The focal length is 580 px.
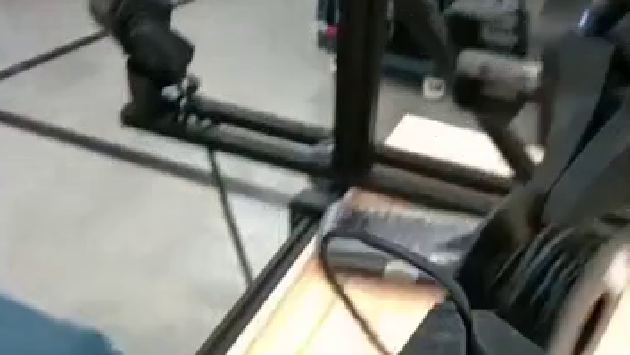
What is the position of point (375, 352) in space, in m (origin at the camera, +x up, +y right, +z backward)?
(-0.134, 0.047, -0.432)

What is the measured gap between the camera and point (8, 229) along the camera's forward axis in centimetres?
173.9

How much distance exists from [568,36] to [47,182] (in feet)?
6.375

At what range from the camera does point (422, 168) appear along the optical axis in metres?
0.620

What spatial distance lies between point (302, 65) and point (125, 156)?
94.1cm

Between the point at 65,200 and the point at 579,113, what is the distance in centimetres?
185.3

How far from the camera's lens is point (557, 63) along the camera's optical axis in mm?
208

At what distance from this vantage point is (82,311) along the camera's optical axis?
4.853ft

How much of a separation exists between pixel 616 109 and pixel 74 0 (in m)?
3.453

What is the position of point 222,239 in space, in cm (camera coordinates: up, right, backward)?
(-18.1, -25.6, -170.2)

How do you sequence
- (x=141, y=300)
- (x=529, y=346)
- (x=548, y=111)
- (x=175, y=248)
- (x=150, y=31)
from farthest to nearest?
(x=175, y=248)
(x=141, y=300)
(x=150, y=31)
(x=548, y=111)
(x=529, y=346)

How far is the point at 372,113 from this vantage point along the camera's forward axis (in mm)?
568

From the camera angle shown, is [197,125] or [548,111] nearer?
[548,111]

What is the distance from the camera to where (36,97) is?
239.7 centimetres

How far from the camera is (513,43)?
24.6 centimetres

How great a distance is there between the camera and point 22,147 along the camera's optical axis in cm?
210.6

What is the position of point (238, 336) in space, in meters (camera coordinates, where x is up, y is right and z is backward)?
(-0.122, -0.057, -0.449)

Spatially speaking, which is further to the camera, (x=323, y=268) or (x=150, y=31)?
(x=150, y=31)

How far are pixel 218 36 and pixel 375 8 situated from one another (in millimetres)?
2485

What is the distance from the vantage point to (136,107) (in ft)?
2.256

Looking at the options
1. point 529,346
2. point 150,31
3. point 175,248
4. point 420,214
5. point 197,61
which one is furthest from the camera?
point 197,61

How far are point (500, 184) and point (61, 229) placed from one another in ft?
4.799

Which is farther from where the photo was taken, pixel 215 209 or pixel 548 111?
pixel 215 209
